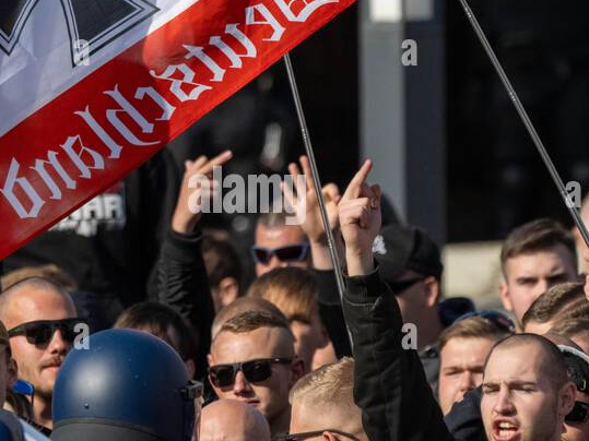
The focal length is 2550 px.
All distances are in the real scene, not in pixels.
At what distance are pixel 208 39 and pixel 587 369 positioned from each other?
5.14ft

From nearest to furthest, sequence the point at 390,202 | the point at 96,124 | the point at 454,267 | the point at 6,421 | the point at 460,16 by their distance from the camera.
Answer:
the point at 6,421
the point at 96,124
the point at 390,202
the point at 454,267
the point at 460,16

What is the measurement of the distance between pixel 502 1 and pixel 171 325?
20.1 ft

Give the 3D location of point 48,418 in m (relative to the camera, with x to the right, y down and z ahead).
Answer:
(-0.80, 0.64, 8.24)

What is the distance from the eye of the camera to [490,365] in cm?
640

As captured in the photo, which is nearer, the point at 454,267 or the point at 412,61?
the point at 412,61

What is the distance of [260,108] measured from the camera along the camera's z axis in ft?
45.4

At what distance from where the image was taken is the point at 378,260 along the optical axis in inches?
357

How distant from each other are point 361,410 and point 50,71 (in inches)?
58.2

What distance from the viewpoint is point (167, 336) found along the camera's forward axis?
842 cm

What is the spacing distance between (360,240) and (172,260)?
8.89 ft

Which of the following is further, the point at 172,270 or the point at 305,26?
the point at 172,270

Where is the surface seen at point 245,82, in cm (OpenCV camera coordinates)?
(-14, -40, 734)

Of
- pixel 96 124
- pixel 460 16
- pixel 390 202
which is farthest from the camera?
pixel 460 16

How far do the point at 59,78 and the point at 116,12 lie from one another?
0.83ft

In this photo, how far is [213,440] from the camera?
7.41 metres

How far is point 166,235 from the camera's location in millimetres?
9360

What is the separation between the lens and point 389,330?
21.0 feet

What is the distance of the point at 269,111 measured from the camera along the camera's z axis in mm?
14061

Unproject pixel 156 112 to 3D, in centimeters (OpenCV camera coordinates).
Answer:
(-39, -31, 727)

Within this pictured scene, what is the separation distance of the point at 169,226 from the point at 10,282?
0.70 meters

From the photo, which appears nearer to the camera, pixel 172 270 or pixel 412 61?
pixel 172 270

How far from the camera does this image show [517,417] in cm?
628
